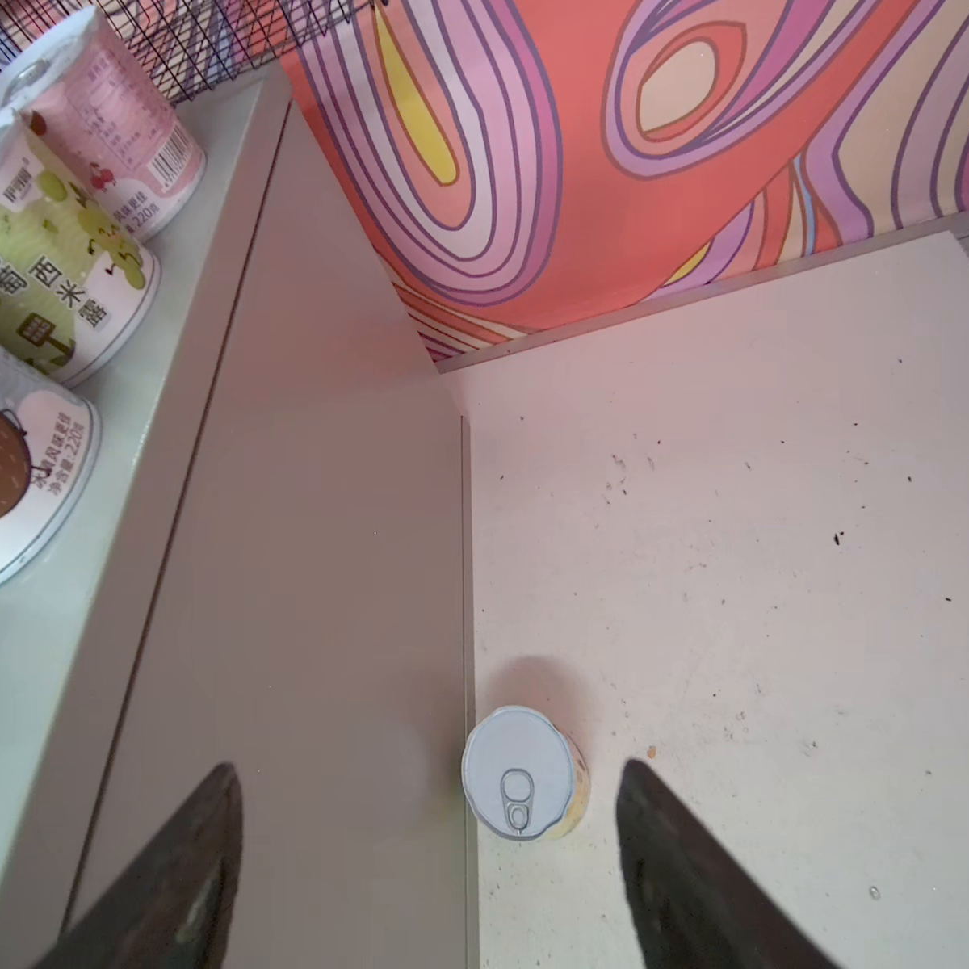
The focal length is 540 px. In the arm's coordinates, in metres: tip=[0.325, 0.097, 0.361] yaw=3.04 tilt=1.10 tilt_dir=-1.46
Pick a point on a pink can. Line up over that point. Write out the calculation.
Pink can: at (103, 119)
Where the gripper would land: (619, 850)
Error right in the picture ≈ -0.114 m
Error up in the picture ≈ 0.229 m
Picture right, in the arm's axes = (cos(yaw), sin(yaw)) = (cos(3.04), sin(3.04)) = (-0.995, 0.101)
Picture up, in the arm's axes = (-sin(yaw), cos(yaw)) = (-0.101, -0.995)
Move = error right * picture right + error up * picture up = -0.114 * (-0.995, 0.101) + 0.229 * (-0.101, -0.995) = (0.090, -0.239) m
Goal = tip + move = (0.325, 0.097) + (0.090, -0.239) = (0.415, -0.142) m
Length of the move = sqrt(0.090^2 + (-0.239)^2) = 0.255 m
Lined up already (within 0.02 m)? 0.255 >= 0.02, so no
